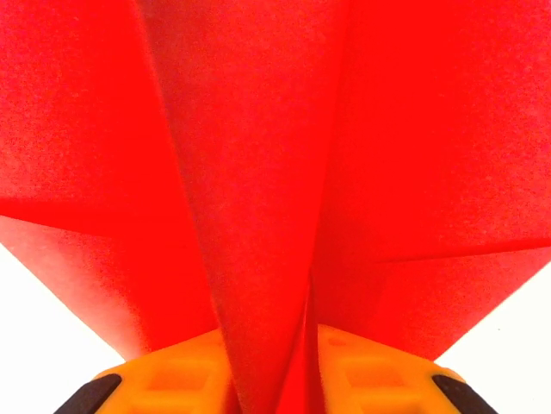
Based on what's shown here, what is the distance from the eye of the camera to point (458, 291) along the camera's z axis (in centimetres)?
9.4

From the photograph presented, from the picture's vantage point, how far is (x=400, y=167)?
0.082 meters

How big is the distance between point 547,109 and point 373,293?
0.194ft

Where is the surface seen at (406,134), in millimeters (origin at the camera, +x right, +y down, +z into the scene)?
(31, -18, 79)

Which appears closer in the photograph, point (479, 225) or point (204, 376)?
point (204, 376)

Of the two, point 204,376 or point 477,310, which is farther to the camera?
point 477,310

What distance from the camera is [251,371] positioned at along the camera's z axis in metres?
0.067

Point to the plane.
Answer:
(258,129)

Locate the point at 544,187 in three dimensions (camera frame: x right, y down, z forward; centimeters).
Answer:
(6.7, -0.6, 8.3)

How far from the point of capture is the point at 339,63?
0.241ft

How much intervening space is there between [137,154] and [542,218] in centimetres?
10.3

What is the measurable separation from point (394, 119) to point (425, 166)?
0.046ft

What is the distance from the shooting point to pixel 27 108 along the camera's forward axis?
0.074m

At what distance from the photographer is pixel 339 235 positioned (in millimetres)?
87

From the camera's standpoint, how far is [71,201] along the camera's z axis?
8.4 cm

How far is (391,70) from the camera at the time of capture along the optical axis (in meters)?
0.074

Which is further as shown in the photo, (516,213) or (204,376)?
(516,213)
